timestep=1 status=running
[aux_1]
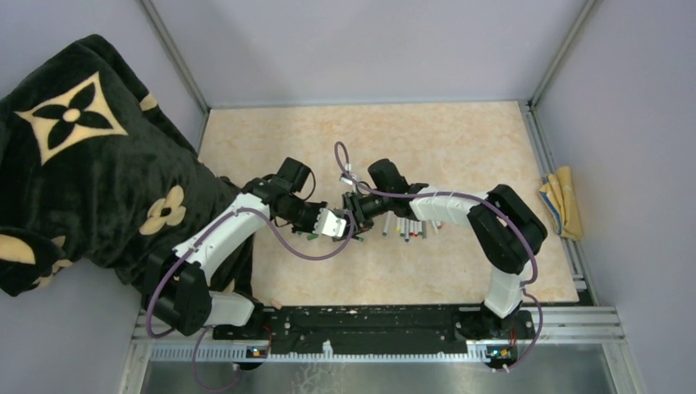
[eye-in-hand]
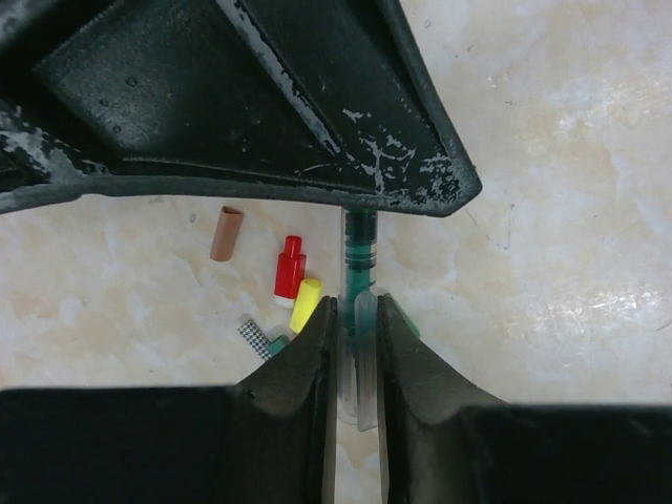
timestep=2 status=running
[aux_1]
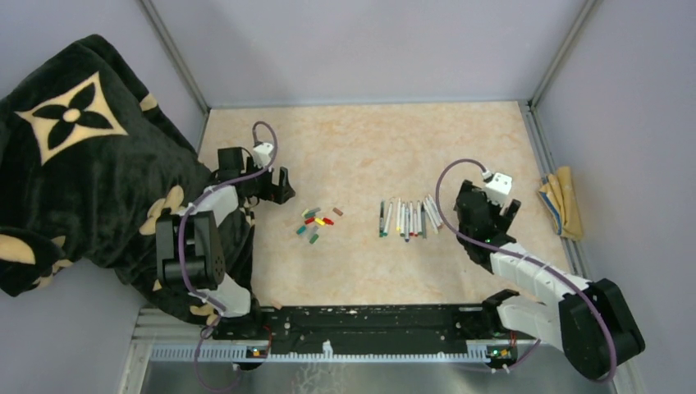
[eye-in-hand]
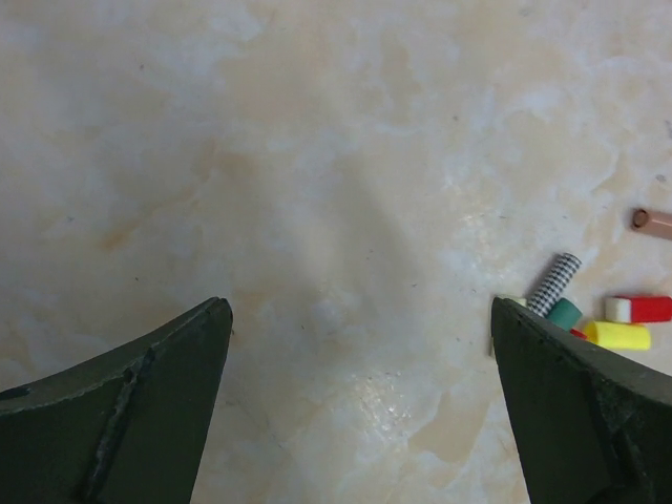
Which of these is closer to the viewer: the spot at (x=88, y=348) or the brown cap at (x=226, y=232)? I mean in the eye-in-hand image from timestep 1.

brown cap at (x=226, y=232)

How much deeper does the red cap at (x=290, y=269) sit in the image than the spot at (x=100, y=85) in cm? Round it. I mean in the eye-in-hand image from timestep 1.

17

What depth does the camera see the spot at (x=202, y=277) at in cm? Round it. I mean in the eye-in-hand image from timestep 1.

28

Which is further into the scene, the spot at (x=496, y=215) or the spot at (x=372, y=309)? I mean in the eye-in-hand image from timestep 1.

spot at (x=496, y=215)

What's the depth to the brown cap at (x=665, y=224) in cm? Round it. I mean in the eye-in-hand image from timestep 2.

21

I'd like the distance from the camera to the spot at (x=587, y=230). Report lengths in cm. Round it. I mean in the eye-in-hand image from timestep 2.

22

